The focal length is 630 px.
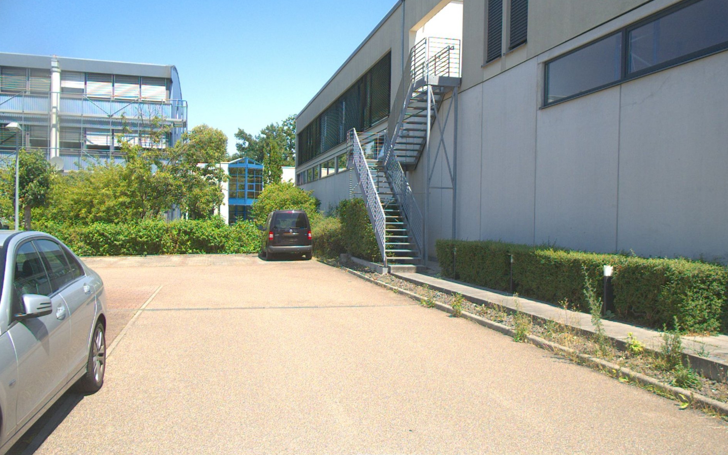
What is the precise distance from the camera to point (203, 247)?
2734cm

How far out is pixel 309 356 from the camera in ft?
24.1

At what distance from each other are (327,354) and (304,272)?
11.6 metres

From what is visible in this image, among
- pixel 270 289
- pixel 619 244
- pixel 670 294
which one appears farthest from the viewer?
pixel 270 289

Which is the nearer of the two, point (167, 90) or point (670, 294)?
point (670, 294)

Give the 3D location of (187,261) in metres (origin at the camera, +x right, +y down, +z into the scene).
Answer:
(-6.66, 1.22, 23.69)

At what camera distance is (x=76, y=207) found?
2680cm

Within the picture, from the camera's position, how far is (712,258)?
877 centimetres

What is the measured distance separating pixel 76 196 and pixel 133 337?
810 inches

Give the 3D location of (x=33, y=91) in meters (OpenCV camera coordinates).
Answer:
(-18.87, -7.37, 35.82)

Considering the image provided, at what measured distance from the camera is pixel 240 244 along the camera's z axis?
27.5 metres

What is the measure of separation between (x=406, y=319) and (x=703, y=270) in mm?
4424

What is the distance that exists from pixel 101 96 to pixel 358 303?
98.8ft

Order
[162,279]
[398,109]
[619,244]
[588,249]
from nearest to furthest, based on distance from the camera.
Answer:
[619,244], [588,249], [162,279], [398,109]

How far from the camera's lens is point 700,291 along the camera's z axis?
7.91 metres

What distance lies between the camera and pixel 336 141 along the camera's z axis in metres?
36.7

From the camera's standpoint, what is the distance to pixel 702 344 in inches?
274

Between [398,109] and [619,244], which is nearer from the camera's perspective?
[619,244]

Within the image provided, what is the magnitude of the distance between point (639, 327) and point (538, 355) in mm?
1639

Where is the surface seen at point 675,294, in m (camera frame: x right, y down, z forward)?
(3.97, 0.82, 7.91)

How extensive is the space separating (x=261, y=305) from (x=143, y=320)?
242 centimetres

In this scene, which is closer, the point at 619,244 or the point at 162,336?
the point at 162,336

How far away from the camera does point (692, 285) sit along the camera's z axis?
7796 millimetres
